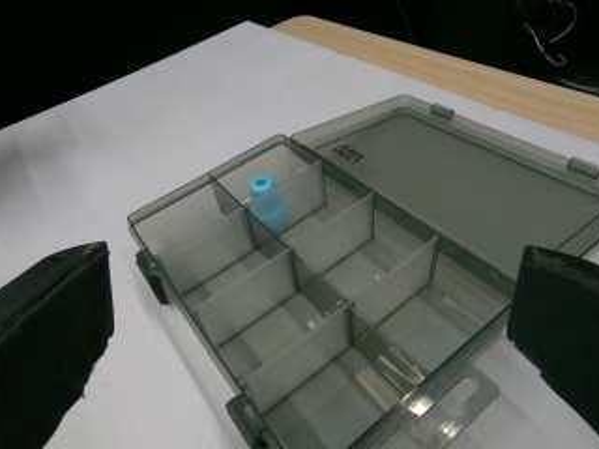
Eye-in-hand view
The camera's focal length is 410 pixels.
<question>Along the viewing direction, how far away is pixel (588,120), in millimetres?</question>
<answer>364 millimetres.</answer>
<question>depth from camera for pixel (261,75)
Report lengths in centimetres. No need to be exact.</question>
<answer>48 centimetres.</answer>
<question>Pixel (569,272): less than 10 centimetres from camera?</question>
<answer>Yes.</answer>
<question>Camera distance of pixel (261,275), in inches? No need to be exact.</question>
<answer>9 inches.</answer>
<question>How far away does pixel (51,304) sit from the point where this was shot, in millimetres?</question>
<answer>63 millimetres.</answer>
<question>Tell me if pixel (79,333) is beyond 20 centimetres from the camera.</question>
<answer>No.</answer>
